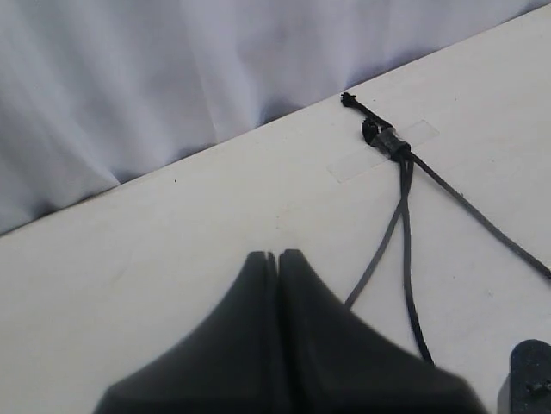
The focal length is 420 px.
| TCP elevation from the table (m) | 0.27 |
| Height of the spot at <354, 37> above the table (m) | 0.07 |
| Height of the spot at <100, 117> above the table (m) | 0.10 |
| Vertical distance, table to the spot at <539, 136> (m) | 0.00 |
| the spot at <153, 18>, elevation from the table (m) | 0.18 |
